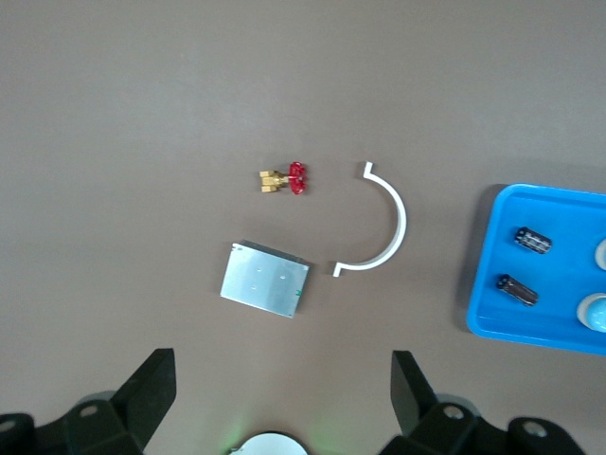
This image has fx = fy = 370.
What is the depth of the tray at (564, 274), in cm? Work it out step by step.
Physical size ≈ 26.3 cm
Edges: (535, 344), (557, 189)
Apparent size = √((557 - 535)² + (344 - 189)²) = 157 px
Distance = focal length · physical size / apparent size = 370 · 26.3 / 157 = 62.0 cm
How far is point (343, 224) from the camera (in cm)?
62.6
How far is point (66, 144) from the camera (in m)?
0.627
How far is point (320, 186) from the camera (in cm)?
61.6
